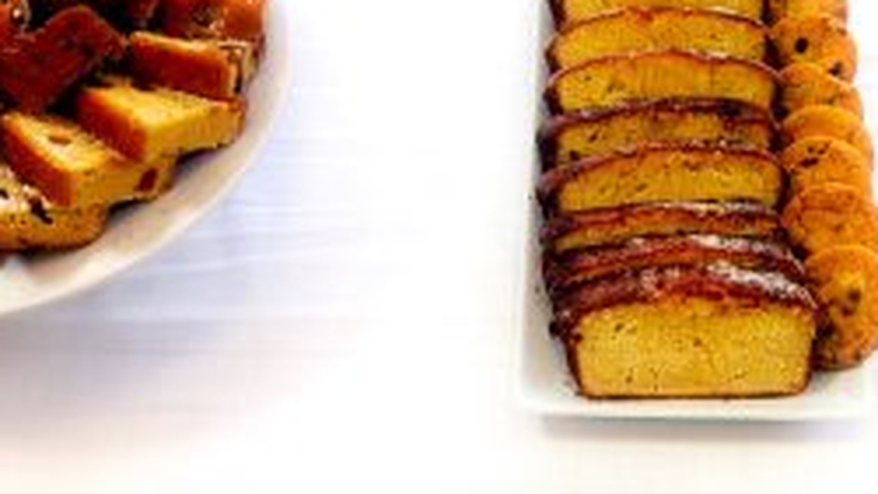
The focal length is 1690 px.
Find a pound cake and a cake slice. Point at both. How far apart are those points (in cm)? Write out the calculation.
Pound cake: at (701, 155), depth ≈ 74.3 cm
Cake slice: at (687, 334), depth ≈ 70.0 cm
Offset across the image ≈ 8.2 cm
Depth offset = 74.3 - 70.0 = 4.3 cm
Distance = √(offset across the image² + depth offset²) = √(8.2² + 4.3²) = 9.3 cm
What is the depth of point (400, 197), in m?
0.81
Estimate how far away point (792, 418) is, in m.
0.71
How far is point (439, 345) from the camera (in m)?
0.75
